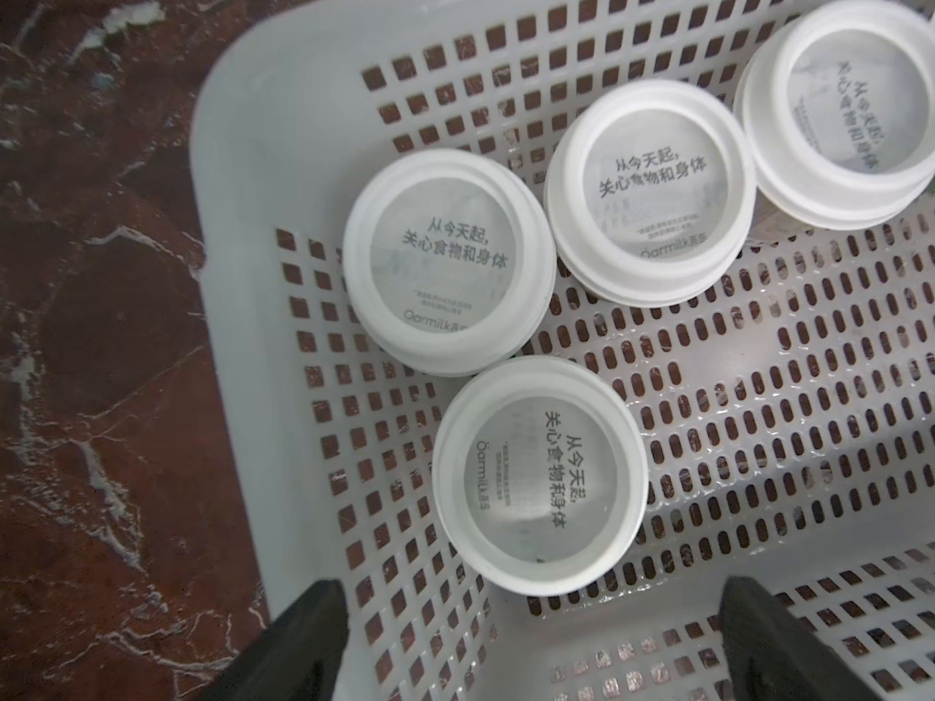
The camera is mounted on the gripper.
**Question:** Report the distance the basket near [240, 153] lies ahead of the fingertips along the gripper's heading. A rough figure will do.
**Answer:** 8 cm

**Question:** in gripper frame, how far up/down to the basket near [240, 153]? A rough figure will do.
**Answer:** up: 8 cm

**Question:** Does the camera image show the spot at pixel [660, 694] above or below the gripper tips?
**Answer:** below

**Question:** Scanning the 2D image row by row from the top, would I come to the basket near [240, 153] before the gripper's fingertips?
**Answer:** yes

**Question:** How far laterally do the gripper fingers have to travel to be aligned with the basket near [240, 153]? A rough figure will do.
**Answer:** left: 8 cm

